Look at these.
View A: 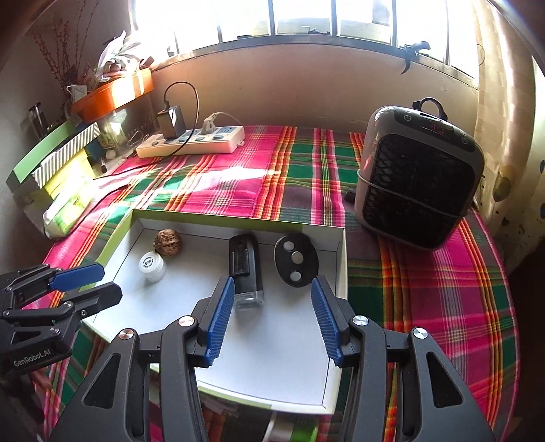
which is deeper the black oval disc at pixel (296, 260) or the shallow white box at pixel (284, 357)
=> The more distant is the black oval disc.
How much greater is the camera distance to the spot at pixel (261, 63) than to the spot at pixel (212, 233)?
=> The gap is 6.6 inches.
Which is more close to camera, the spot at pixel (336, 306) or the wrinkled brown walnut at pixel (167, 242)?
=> Pretty sure it's the spot at pixel (336, 306).
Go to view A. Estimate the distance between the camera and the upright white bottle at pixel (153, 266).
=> 7.0 inches, roughly.
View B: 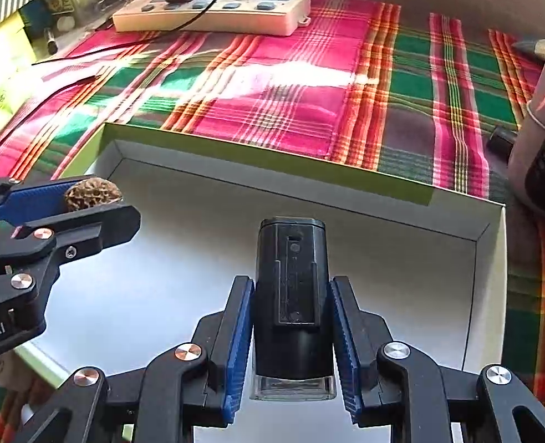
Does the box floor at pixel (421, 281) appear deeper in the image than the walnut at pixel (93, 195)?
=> yes
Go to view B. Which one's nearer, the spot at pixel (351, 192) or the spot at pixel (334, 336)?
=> The spot at pixel (334, 336) is closest.
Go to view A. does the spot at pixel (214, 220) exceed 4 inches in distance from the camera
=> yes
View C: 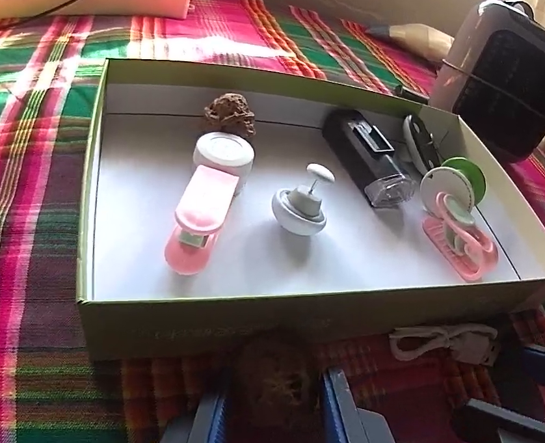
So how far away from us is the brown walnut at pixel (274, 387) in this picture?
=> Roughly 4.2 inches.
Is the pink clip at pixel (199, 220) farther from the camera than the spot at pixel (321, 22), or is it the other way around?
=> The spot at pixel (321, 22) is further.
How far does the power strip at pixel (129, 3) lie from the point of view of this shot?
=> 12.6 inches from the camera.
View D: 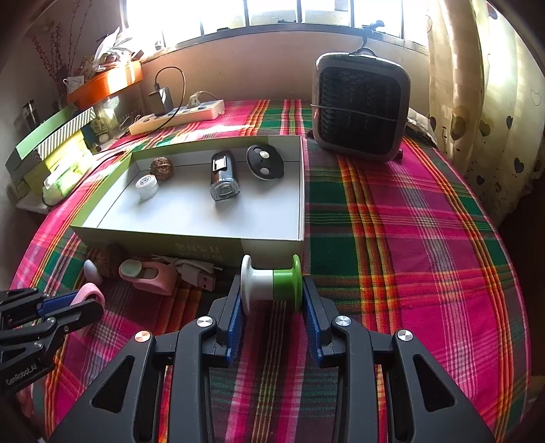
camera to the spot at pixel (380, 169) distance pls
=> Approximately 9.0 inches.
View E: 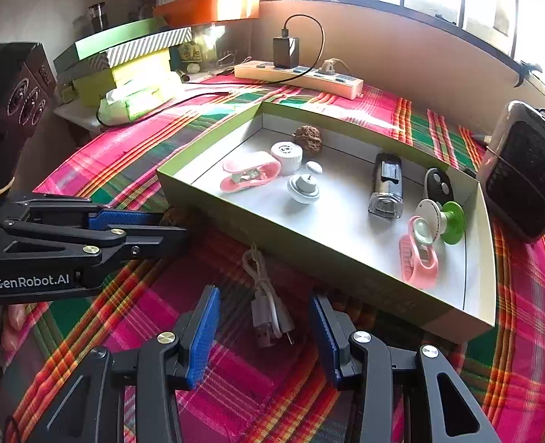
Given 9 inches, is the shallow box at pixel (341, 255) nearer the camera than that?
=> yes
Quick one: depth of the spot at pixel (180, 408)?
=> It's about 3.5 inches away.
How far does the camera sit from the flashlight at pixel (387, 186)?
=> Around 6.5 inches.
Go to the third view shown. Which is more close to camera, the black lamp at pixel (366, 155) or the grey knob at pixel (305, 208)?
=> The grey knob is closer to the camera.
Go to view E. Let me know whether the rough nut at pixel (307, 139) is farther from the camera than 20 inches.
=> no
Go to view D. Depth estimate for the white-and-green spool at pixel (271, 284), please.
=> Roughly 4.0 inches from the viewpoint.
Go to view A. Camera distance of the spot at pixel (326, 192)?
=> That's 10.3 inches.
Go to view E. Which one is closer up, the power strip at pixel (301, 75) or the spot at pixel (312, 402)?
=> The spot at pixel (312, 402) sits closer.
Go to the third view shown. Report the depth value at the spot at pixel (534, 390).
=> The spot at pixel (534, 390) sits about 6.4 inches away.
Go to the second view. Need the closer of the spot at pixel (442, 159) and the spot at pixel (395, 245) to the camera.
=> The spot at pixel (395, 245), by the look of it.
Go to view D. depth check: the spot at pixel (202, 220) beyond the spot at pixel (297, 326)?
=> yes
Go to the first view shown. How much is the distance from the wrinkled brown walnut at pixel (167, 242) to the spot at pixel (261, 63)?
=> About 17.9 inches apart.
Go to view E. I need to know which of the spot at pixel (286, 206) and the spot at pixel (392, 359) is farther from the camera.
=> Probably the spot at pixel (286, 206).
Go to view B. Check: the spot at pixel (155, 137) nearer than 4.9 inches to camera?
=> no
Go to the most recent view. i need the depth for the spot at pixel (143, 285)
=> I'd say 5.3 inches.
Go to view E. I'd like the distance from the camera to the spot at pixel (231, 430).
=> About 3.2 inches from the camera.
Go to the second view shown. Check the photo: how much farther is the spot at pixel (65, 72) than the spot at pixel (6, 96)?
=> Around 2.2 inches deeper.
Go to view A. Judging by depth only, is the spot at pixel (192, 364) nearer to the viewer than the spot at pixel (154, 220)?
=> yes
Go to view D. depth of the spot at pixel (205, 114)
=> 14.8 inches.
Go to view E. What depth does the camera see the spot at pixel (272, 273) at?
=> 5.6 inches or so.
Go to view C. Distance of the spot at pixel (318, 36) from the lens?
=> Roughly 16.4 inches.
